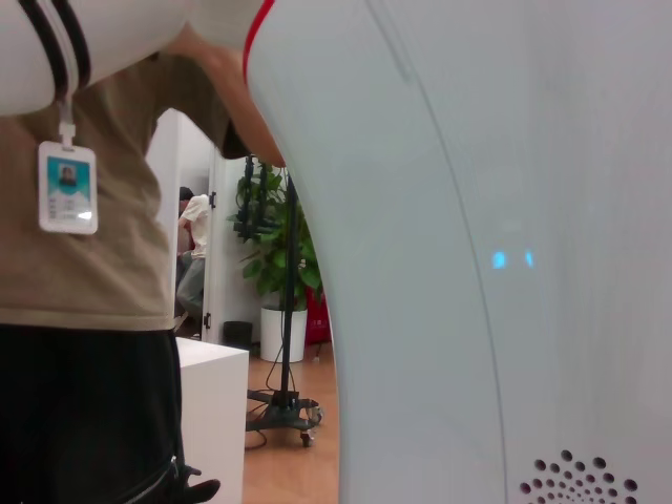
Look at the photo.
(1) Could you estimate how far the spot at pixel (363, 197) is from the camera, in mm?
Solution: 256 millimeters.
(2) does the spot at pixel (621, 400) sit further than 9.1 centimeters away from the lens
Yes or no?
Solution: Yes.
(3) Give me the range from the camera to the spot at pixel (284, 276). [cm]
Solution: 419.6 centimeters.
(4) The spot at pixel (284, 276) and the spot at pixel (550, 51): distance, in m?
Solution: 4.020 meters.
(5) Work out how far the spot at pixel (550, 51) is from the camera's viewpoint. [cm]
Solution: 19.8 centimeters.
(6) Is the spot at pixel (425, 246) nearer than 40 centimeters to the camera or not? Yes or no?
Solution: Yes.
